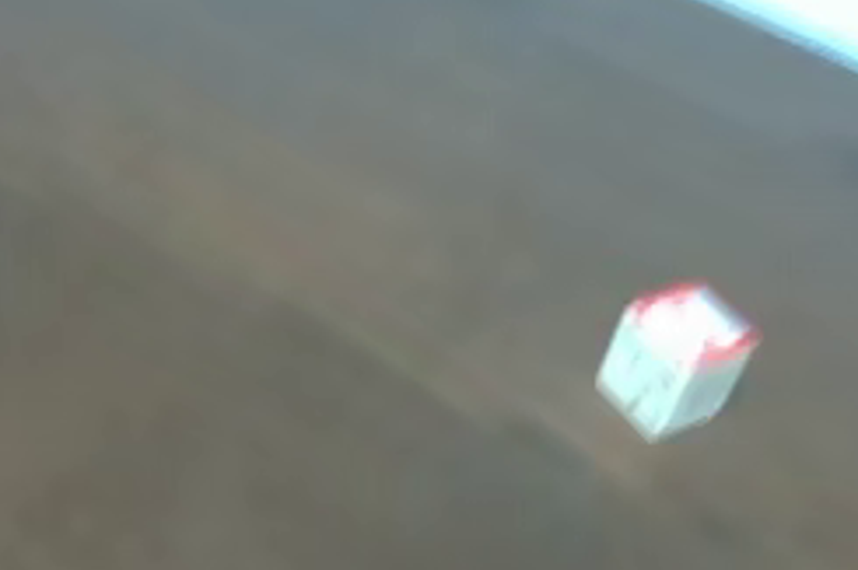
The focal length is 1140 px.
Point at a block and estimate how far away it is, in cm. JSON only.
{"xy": [684, 340], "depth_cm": 33.1}
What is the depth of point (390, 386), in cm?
32.8
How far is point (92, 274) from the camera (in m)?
0.326
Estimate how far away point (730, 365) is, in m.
0.339
